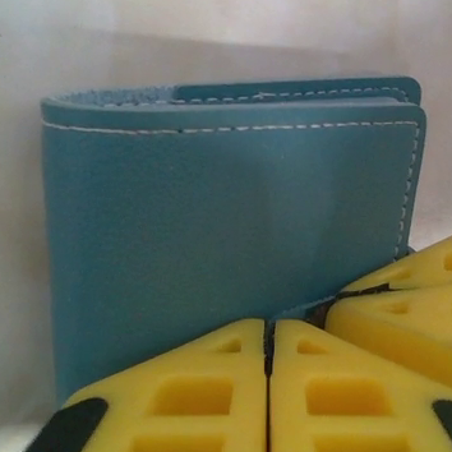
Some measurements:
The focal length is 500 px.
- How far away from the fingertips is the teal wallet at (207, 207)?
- 33 millimetres
